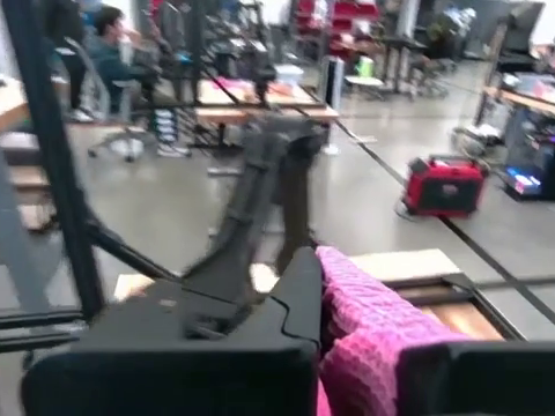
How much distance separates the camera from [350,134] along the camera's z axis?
458.3 cm

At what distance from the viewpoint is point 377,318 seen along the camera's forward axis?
6.5cm

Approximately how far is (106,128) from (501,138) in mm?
3985

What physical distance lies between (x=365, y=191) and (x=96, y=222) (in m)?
2.859

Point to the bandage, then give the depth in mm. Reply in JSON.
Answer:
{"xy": [359, 318], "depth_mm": 67}

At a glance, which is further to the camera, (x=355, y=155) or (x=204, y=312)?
(x=355, y=155)

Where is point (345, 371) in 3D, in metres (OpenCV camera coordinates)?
(0.014, 0.034, 0.077)

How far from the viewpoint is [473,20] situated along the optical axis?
4921mm

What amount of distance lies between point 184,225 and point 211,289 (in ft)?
7.753

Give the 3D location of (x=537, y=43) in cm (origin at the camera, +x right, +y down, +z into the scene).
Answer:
(255.9, -162.2, 360.5)

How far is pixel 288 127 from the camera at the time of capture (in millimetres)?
457

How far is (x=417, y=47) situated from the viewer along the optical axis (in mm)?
5295

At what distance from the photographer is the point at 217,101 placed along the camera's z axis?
7.703ft

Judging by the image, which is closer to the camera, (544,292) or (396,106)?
(544,292)

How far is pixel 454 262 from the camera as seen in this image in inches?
92.74

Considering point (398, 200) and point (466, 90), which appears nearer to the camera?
point (398, 200)

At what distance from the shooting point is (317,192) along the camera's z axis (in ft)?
10.510

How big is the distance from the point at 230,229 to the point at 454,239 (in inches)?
101.22
